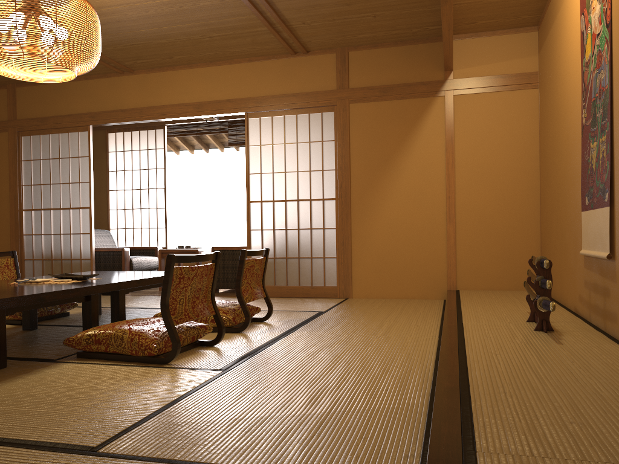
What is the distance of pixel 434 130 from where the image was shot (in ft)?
16.8

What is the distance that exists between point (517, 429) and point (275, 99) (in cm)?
462

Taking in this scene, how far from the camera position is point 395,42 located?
5.19 meters

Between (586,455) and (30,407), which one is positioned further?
(30,407)

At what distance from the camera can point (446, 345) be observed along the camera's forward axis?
8.34 feet

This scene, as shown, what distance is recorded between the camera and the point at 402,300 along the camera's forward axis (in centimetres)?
510

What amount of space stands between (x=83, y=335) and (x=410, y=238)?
10.7ft

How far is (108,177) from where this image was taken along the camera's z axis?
26.3 feet

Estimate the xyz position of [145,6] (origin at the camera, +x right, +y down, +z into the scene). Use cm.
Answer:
(-132, -190, 432)

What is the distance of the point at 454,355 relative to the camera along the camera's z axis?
2.32m

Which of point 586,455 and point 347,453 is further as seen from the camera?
point 347,453

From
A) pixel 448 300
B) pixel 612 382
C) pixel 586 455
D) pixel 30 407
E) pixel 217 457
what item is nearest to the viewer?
pixel 586 455

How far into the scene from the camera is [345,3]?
432cm

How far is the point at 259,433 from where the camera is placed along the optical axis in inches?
66.5

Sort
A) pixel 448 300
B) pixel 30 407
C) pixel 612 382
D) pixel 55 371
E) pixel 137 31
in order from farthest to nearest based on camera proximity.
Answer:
pixel 137 31, pixel 448 300, pixel 55 371, pixel 30 407, pixel 612 382

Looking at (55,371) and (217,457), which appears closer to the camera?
(217,457)

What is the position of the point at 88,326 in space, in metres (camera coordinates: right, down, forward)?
(-1.35, 0.51, 3.27)

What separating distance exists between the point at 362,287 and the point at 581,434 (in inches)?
155

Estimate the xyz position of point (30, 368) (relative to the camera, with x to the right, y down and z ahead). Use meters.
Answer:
(-1.36, 0.61, 2.62)

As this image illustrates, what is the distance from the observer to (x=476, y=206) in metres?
5.03

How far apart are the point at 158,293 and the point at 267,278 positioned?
7.20 ft

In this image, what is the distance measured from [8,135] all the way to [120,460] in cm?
606

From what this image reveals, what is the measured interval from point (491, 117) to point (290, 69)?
204 cm
